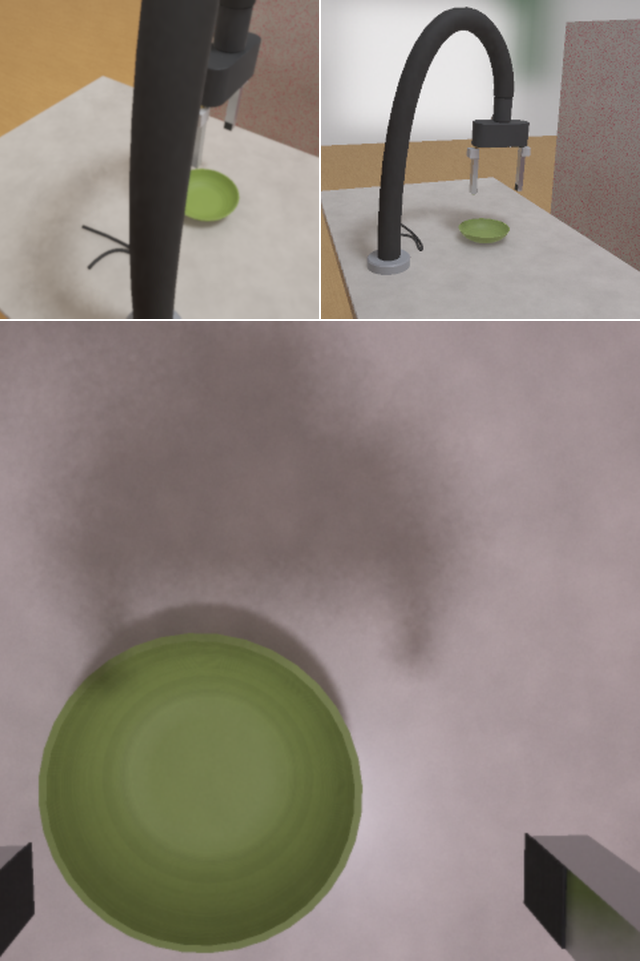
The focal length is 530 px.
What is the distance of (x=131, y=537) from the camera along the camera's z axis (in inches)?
8.77

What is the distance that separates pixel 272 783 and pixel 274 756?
0.46 inches

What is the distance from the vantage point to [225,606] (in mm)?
226

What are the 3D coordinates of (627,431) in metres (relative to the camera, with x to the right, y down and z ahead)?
(0.129, -0.088, 0.233)

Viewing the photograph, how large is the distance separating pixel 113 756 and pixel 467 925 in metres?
0.171

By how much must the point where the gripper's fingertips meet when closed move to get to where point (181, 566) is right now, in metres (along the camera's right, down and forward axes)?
(-0.050, -0.084, 0.106)

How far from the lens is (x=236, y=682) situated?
0.720 feet

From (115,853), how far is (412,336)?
0.818 ft

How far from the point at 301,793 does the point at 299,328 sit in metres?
0.196

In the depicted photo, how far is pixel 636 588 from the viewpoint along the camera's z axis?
0.236 m

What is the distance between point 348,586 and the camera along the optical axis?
22.9 cm

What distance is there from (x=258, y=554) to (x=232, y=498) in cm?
2.6

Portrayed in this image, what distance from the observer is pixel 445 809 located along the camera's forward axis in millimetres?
236

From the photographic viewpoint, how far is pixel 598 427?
0.762 feet

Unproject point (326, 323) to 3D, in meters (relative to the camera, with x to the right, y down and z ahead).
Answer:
(0.002, -0.133, 0.223)

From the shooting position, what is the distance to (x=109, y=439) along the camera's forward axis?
22.0cm

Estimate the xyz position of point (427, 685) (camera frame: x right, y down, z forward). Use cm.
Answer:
(4.6, 1.9, 23.3)

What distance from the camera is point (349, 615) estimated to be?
230 mm

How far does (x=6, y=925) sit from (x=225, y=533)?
0.162 m
